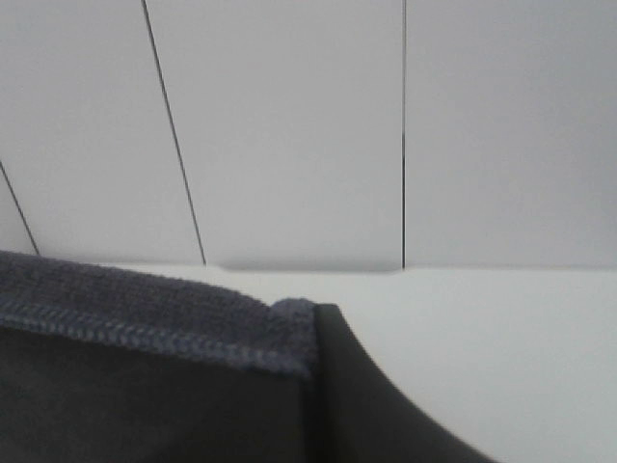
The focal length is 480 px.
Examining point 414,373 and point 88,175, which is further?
point 88,175

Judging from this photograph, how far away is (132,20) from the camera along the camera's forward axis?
74.3cm

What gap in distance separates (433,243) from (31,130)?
29.62 inches

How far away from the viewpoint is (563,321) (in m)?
0.786

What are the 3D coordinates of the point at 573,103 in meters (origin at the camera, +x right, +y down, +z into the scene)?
(0.392, -0.165, 0.721)

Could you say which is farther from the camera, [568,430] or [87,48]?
[87,48]

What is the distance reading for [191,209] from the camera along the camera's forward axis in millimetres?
917

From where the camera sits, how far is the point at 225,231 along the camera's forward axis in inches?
36.99

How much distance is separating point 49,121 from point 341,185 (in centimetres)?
52.6

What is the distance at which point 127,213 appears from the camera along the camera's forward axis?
94.9cm

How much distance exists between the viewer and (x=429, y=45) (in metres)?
0.702

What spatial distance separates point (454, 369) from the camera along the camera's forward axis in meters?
0.709

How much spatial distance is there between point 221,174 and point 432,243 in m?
0.403

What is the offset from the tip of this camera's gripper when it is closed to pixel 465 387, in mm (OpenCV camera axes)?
(219, 210, 559)

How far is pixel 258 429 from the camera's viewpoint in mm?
68

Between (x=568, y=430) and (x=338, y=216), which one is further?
(x=338, y=216)

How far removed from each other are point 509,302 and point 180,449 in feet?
2.846

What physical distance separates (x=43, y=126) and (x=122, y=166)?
0.486 ft

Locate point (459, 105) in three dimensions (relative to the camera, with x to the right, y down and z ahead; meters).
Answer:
(0.232, -0.168, 0.745)

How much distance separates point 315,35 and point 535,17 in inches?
11.93

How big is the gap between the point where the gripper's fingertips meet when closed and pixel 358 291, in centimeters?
79.3

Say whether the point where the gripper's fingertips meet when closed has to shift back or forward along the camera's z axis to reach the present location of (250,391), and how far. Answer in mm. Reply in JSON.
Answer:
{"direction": "back", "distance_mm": 41}

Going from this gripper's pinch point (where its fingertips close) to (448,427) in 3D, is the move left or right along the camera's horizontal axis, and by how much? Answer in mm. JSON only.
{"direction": "right", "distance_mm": 179}

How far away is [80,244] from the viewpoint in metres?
1.015

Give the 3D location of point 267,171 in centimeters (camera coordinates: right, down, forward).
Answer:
(-7.2, -7.7, 84.9)
